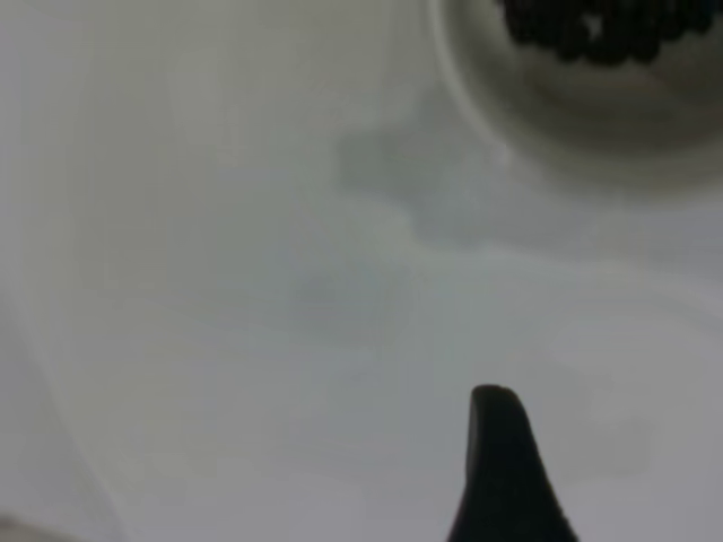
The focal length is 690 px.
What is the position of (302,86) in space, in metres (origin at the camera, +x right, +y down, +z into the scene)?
(-0.023, -0.066, 0.237)

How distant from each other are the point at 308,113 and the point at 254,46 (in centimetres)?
2.8

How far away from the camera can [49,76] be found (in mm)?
252

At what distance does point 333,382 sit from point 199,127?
122 millimetres

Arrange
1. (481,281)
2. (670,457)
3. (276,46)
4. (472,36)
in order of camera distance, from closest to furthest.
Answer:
1. (472,36)
2. (276,46)
3. (481,281)
4. (670,457)

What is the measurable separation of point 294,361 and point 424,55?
0.471ft

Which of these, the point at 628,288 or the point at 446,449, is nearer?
the point at 628,288

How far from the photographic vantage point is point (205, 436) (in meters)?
0.340

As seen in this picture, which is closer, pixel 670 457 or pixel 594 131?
pixel 594 131

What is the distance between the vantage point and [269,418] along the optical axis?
12.76 inches

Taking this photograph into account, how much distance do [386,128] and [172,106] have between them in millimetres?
77

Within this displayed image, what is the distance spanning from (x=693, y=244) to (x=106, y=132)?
0.697ft

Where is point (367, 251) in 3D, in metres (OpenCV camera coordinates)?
(-0.001, -0.011, 0.265)

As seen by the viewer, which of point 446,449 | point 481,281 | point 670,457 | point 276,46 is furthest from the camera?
point 446,449

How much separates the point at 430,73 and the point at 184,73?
0.280 ft

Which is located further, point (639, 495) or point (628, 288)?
point (639, 495)

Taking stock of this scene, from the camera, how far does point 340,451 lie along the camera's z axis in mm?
326

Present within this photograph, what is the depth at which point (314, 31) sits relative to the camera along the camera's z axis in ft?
0.741

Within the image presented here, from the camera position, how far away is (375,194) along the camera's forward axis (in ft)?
0.826

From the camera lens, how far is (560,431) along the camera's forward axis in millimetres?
291

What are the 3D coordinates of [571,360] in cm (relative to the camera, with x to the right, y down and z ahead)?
(7.9, 3.2, 27.2)

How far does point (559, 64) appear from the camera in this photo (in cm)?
20.9

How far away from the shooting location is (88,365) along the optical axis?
1.068ft
